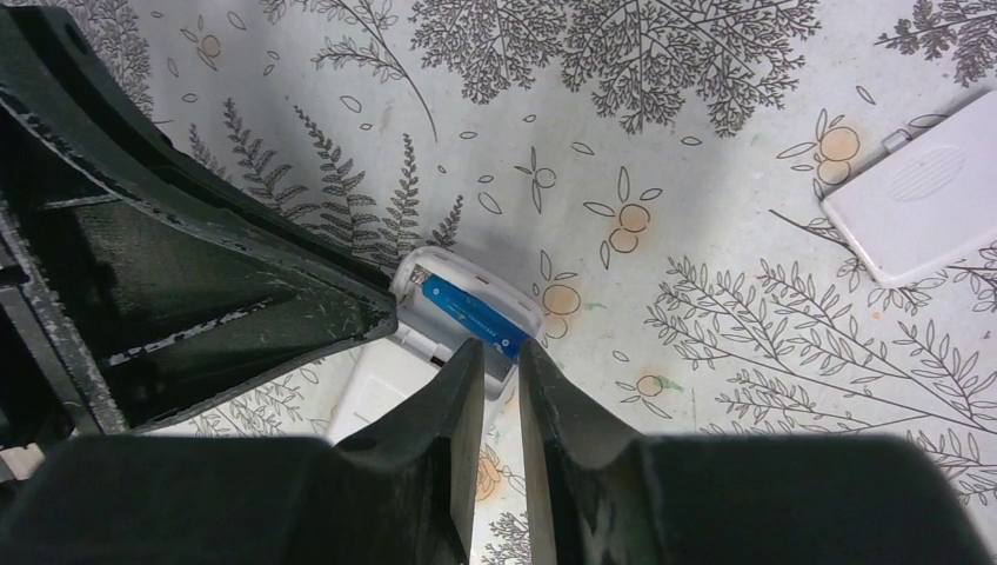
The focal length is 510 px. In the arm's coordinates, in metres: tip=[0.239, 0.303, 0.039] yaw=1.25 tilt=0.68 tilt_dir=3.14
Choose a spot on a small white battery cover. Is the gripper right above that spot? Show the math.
Small white battery cover: pixel (911, 214)
Spot straight below the gripper: (517, 327)
Gap right in the image: about 0.111 m
Gap up in the image: about 0.039 m
Image right, in the arm's axes = (cos(yaw), sin(yaw)) = (cos(1.25), sin(1.25)) = (0.315, 0.949)
Image up, in the arm's axes = (-sin(yaw), cos(yaw)) = (-0.949, 0.315)
Move = gap right * image right + gap up * image up = 0.111 * (0.315, 0.949) + 0.039 * (-0.949, 0.315) = (-0.002, 0.118) m
New position = tip + move = (0.239, 0.303) + (-0.002, 0.118) = (0.237, 0.421) m
Length of the move = sqrt((-0.002)^2 + 0.118^2) = 0.118 m
Lined up (within 0.02 m)? 0.118 >= 0.02, so no
